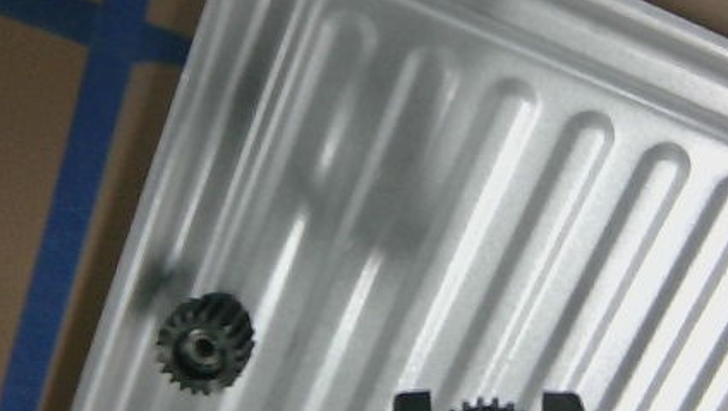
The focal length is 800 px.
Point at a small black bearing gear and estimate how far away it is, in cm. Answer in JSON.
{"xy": [205, 343], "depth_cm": 19.2}
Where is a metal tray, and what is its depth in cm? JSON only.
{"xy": [467, 172], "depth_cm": 19.1}
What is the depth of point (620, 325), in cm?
20.4
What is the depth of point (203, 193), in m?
0.190
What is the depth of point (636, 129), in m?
0.190
